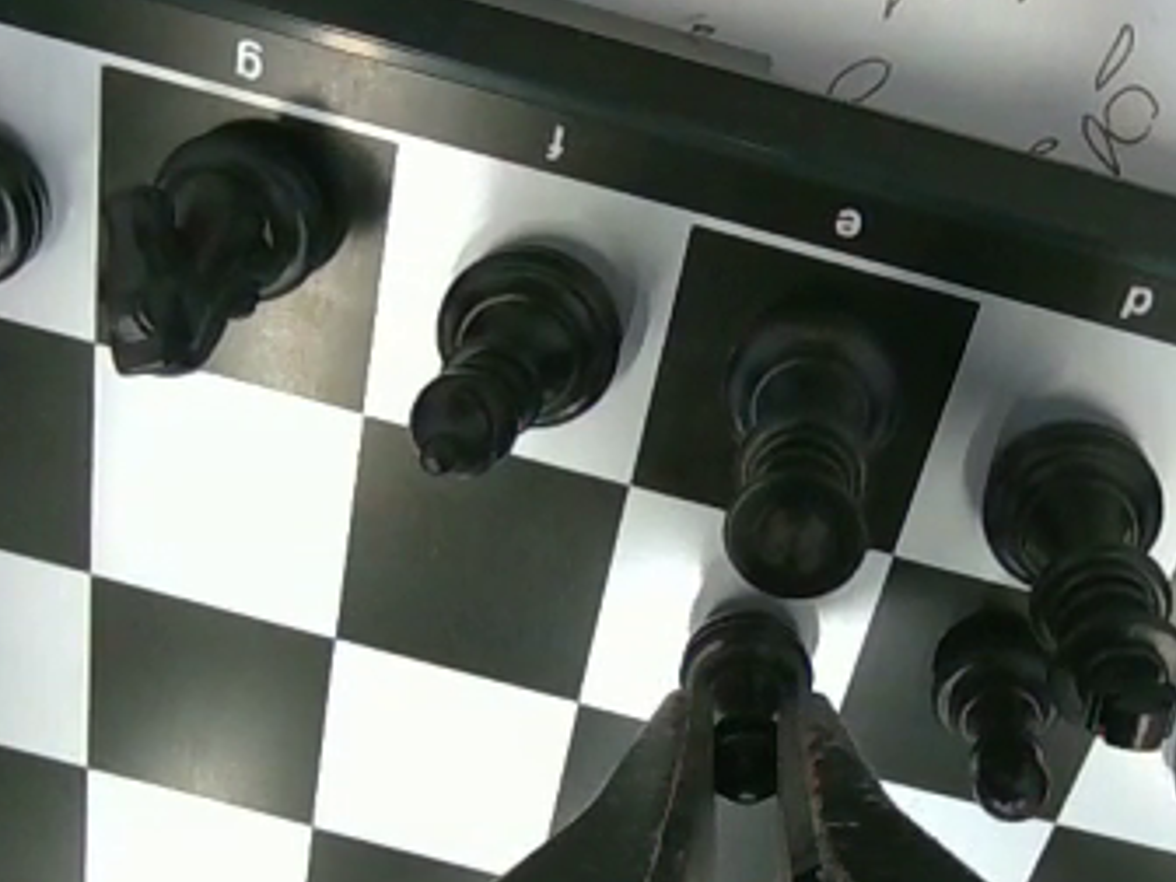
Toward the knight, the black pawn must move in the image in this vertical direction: up.
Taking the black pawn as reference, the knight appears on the left side in the photo.
